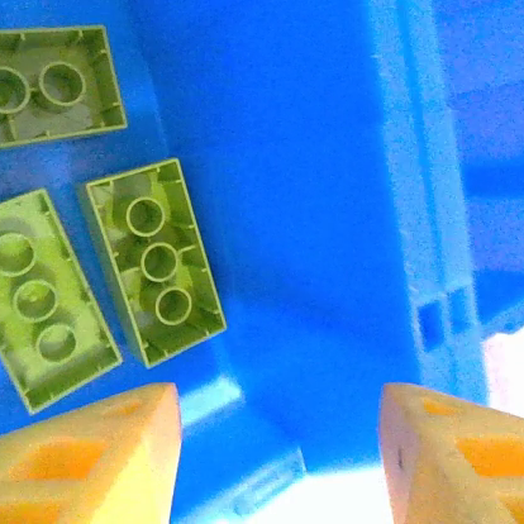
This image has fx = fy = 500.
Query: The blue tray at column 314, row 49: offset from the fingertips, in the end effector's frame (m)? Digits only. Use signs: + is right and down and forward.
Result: (0.008, -0.058, 0.050)
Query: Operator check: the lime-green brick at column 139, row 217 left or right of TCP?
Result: left
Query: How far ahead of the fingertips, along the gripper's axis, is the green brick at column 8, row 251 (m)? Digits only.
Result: 0.064
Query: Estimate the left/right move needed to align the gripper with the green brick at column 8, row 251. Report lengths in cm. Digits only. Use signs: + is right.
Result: -8.2
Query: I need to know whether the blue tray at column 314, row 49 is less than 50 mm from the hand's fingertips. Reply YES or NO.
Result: NO
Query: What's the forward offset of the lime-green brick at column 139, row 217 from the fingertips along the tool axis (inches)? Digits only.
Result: 3.4
